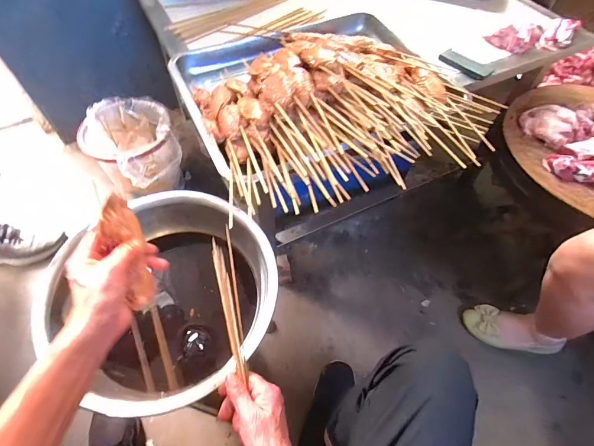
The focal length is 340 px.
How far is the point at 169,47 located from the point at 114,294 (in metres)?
0.537

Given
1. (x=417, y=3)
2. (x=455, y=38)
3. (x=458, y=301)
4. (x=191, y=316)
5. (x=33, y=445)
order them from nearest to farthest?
(x=33, y=445)
(x=191, y=316)
(x=455, y=38)
(x=417, y=3)
(x=458, y=301)

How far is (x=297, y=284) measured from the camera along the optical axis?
94.1cm

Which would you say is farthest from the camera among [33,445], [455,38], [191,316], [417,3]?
[417,3]

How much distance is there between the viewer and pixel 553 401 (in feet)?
2.551

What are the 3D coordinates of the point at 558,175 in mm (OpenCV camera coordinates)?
(512, -93, 656)

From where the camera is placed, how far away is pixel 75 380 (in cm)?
32.8

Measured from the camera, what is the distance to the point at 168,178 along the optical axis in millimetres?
949

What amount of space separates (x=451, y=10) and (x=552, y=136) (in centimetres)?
36.9

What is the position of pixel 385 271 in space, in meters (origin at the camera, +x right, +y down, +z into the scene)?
(0.256, 0.140, 0.978)

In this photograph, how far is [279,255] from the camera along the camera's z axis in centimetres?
98.6

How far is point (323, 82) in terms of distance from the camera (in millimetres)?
455

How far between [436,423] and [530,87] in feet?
2.666

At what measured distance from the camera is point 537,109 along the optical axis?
74.2cm

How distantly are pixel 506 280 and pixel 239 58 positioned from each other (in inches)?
34.40

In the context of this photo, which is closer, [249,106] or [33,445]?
[33,445]

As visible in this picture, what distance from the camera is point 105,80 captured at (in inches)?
42.90

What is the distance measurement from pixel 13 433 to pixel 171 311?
12.45 inches

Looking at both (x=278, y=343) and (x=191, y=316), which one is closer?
(x=191, y=316)

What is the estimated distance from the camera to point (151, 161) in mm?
907

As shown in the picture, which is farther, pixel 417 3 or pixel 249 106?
pixel 417 3

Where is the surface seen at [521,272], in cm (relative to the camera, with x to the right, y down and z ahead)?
(59.1, 13.2, 88.6)

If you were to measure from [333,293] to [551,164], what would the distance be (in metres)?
0.568
